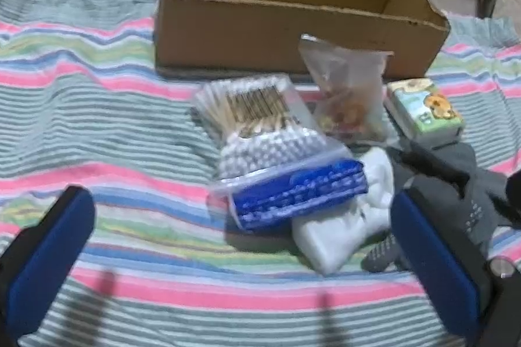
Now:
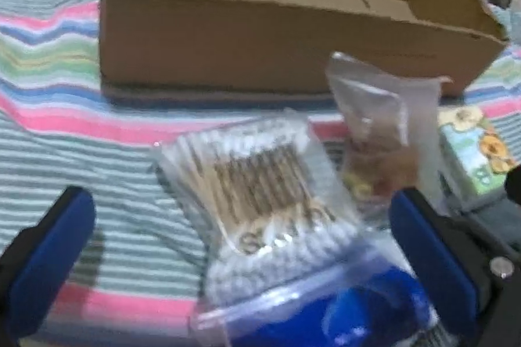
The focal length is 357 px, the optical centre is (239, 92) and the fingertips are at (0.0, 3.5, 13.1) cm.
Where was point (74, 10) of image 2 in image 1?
[134, 23]
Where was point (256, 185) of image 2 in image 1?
[252, 108]
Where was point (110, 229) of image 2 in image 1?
[158, 142]
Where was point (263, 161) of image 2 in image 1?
[257, 94]
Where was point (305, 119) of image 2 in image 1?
[288, 78]
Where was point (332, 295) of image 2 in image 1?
[299, 169]
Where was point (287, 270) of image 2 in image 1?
[270, 155]
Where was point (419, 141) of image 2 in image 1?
[366, 90]
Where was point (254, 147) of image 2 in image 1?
[251, 87]
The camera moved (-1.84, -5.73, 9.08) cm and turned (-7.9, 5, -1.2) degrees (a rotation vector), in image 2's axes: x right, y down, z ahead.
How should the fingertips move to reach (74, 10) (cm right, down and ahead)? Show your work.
Match in image 1: (134, 23)
Lens distortion: too large to triangulate
Depth by eye ≈ 21.0 cm
Right of the camera ≈ -10.7 cm
Down from the camera ≈ -5.3 cm
From the fingertips = (right, down, depth) - fingertips = (-10.7, -5.3, 21.0) - (0.0, 3.5, 13.1) = (-10.7, -8.8, 7.9) cm
If I closed now, would that point be between the fingertips? no
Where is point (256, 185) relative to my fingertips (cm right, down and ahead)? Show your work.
Match in image 1: (252, 108)
Lens distortion: small
Without the rotation = (252, 108) rotated by (7.9, -5, 1.2) degrees = (221, 59)
Disparity in y = 59 - 185 = -126 px
Pixels from centre = 59 - 92 = -33 px
Depth = (focal length * move down - pixels from centre * move ahead) / disparity = (357 * (-5.73) - (-33) * 9.08) / (-126) = (-2045.61 - (-299.64)) / (-126) = -1745.97 / (-126) = 13.9 cm
Right of the camera = (x - centre x) * depth / focal length = (256 - 239) * 13.9 / 357 = 0.7 cm
Down from the camera = (y - centre y) * depth / focal length = (185 - 92) * 13.9 / 357 = 3.6 cm
From the fingertips = (right, down, depth) - fingertips = (0.7, 3.6, 13.9) - (0.0, 3.5, 13.1) = (0.7, 0.1, 0.8) cm
If I closed now, would that point be between the fingertips? maybe
